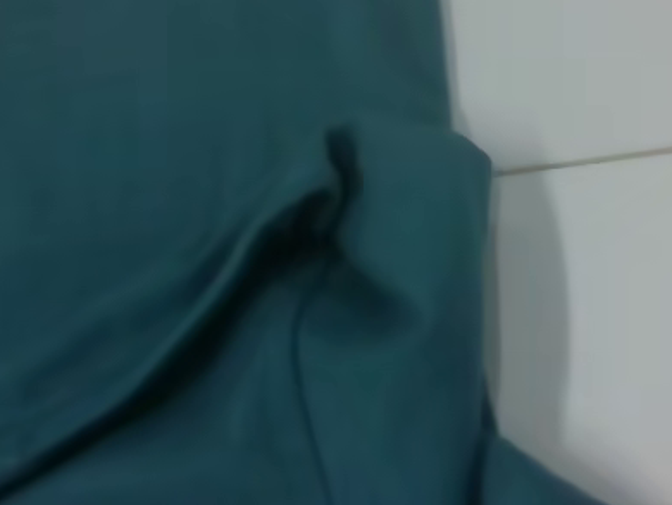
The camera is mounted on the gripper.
Along the camera's viewing axis, point (119, 31) is 0.452m out.
Along the camera's viewing axis, point (99, 161) is 0.403m out.
Along the camera's viewing axis, point (488, 371) is 0.302m out.
